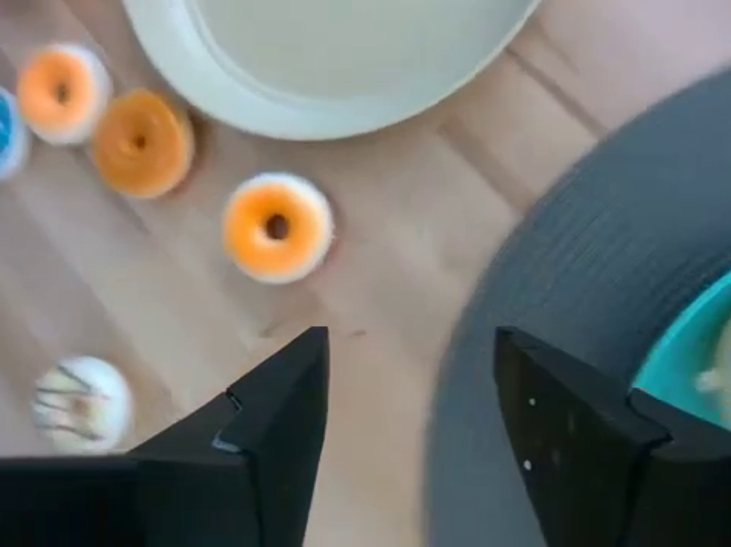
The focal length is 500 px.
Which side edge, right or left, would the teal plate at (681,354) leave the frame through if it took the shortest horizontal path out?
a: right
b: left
a: right
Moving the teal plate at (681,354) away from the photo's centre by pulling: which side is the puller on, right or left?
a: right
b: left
a: right
